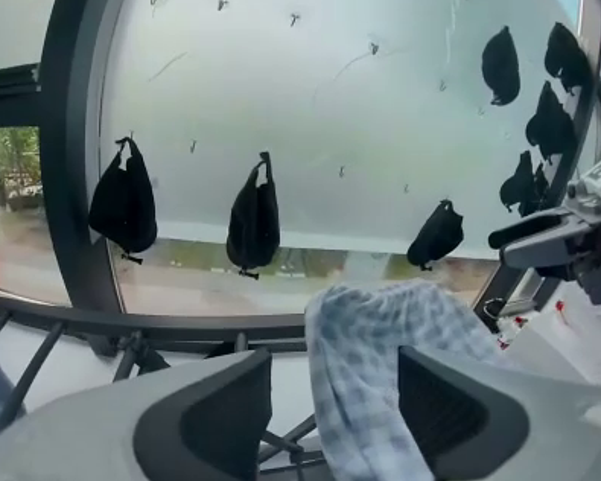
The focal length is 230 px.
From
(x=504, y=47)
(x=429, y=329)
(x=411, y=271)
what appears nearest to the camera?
(x=429, y=329)

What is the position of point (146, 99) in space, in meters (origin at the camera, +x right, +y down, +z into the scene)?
(-0.338, -0.294, 0.411)

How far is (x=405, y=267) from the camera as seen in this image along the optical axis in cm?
82.8

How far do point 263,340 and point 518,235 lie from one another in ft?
1.074

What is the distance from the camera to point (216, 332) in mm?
221

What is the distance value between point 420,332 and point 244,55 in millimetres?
580

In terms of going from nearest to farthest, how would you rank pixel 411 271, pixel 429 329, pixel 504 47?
pixel 429 329 → pixel 504 47 → pixel 411 271

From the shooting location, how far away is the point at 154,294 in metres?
0.671

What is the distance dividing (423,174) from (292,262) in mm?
497

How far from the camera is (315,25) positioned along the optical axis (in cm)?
38.9

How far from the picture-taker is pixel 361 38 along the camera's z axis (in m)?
0.411

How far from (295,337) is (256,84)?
488 mm

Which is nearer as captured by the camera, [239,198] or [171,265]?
[239,198]

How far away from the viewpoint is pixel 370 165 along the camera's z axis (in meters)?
0.566

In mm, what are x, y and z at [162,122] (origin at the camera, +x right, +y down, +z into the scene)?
(-306, -250, 440)

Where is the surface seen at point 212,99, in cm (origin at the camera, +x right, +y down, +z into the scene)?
(-19.5, -29.5, 43.9)

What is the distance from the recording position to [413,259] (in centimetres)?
74.3

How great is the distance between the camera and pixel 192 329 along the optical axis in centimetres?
21.9

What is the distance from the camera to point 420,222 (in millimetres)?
688

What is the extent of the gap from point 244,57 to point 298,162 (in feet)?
0.860

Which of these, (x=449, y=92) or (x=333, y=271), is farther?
(x=333, y=271)

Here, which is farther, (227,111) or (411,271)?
(411,271)

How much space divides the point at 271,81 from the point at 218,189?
0.883 ft
